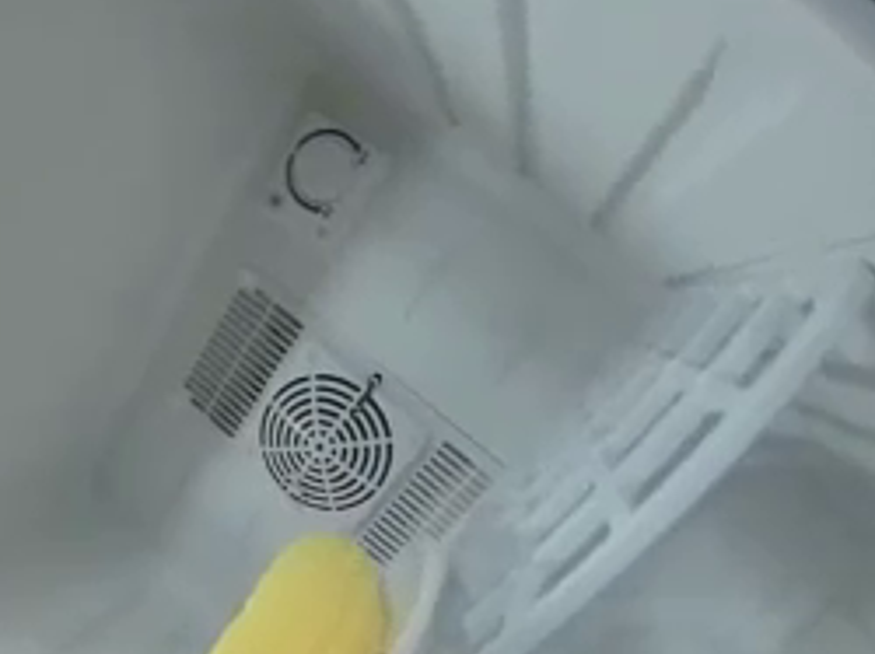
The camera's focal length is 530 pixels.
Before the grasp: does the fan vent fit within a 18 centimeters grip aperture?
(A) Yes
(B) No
A
